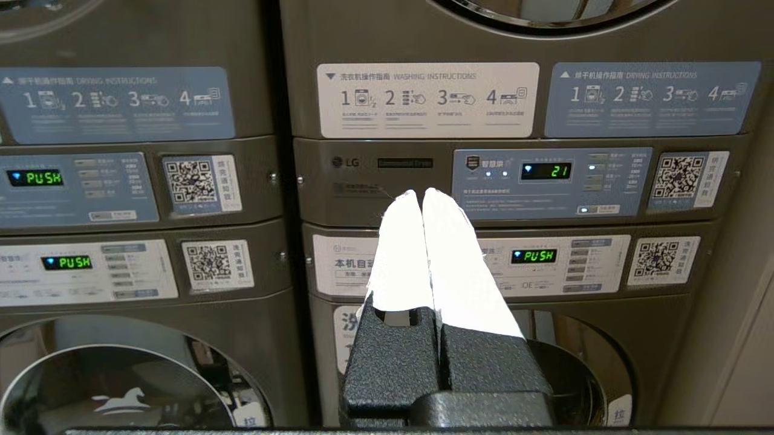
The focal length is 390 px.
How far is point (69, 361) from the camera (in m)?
0.67
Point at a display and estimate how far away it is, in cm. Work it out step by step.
Location: (546, 171)
Edge pixels: (521, 171), (570, 170)
Span in pixels = sqrt((570 - 521)^2 + (171 - 170)^2) = 49 px
Actual span: about 7.0 cm
Depth = focal length * actual span / span in pixels = 390 * 7.0 / 49 = 55.7 cm
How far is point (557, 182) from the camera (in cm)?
54.6
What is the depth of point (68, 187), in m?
0.54
